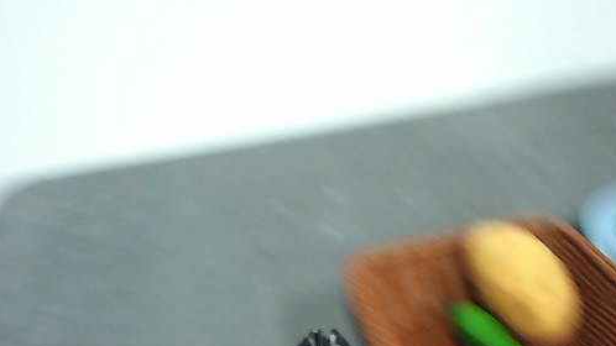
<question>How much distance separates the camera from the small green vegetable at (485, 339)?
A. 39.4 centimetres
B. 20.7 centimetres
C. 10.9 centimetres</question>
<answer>A</answer>
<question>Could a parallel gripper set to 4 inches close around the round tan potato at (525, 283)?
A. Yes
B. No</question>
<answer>A</answer>
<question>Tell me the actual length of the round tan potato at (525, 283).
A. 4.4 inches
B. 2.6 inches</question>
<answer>A</answer>
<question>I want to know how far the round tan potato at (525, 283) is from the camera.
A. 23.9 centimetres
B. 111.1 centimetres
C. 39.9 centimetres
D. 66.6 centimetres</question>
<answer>C</answer>
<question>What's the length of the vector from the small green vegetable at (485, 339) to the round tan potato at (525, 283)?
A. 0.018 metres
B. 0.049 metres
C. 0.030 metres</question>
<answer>B</answer>
